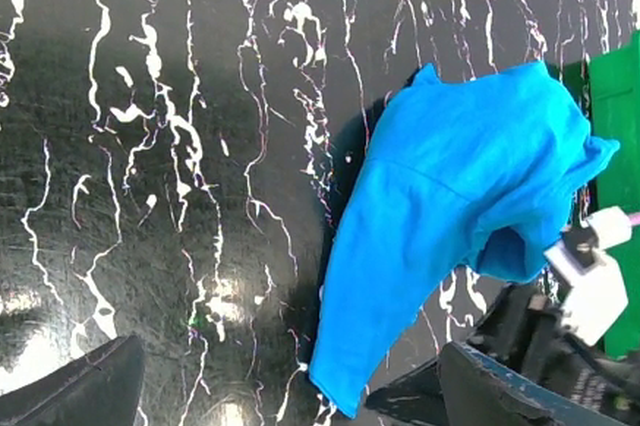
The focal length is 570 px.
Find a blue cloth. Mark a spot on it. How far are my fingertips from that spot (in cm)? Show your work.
Where the fingertips would meet: pixel (290, 353), depth ≈ 14.9 cm
Blue cloth: pixel (476, 164), depth ≈ 37.0 cm
Forward = object depth - fingertip depth = 37.0 - 14.9 = 22.1 cm
Right of the fingertips ≈ 11.8 cm
Down from the fingertips ≈ -9.4 cm
Total distance = √(forward² + right² + down²) = √(22.1² + 11.8² + (-9.4)²) = 26.8 cm
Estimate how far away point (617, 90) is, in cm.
61.4
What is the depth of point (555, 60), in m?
0.599
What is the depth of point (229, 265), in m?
0.345
